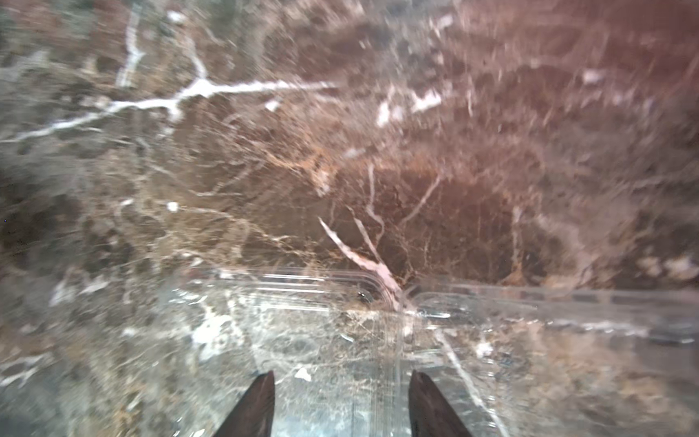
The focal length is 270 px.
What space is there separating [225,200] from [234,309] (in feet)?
0.22

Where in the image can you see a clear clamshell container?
(375, 316)

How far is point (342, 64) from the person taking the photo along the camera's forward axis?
0.638 feet

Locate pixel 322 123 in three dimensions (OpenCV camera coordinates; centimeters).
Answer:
(-1.9, -5.9, 18.7)

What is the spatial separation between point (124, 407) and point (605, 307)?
28.4 centimetres

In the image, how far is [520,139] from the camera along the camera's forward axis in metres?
0.17

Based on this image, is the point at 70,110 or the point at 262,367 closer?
the point at 262,367

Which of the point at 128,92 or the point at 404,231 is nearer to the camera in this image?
the point at 404,231

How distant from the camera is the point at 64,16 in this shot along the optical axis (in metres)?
0.23

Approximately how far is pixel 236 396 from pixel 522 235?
0.19 m

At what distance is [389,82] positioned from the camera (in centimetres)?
18.8

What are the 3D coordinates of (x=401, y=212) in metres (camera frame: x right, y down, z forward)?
(0.031, -0.003, 0.170)

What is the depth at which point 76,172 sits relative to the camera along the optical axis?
0.20 m

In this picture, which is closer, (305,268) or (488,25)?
(305,268)

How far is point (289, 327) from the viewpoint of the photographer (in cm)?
16.1

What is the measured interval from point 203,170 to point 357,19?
148 millimetres

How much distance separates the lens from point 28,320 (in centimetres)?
17.9

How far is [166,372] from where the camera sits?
163 mm
